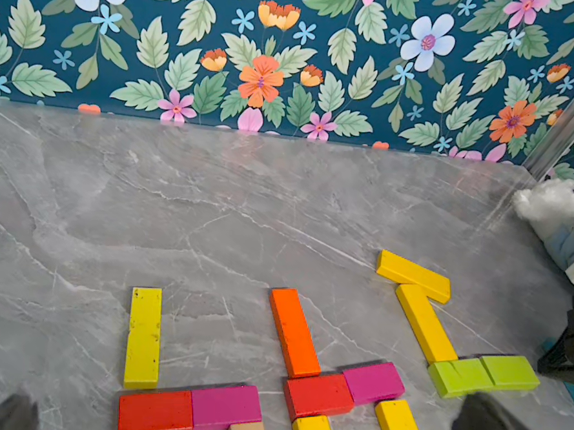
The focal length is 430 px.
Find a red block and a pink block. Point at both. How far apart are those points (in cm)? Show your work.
Red block: pixel (150, 412), depth ≈ 35.7 cm
Pink block: pixel (223, 407), depth ≈ 37.6 cm
Gap in the image plane ≈ 5.9 cm
Depth gap = 37.6 − 35.7 = 1.9 cm
Total distance = √(gap in the image plane² + depth gap²) = √(5.9² + 1.9²) = 6.2 cm
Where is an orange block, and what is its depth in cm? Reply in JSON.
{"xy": [287, 310], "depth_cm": 46.3}
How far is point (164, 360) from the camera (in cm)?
40.5
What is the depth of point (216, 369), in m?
0.412
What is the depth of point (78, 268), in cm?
44.9
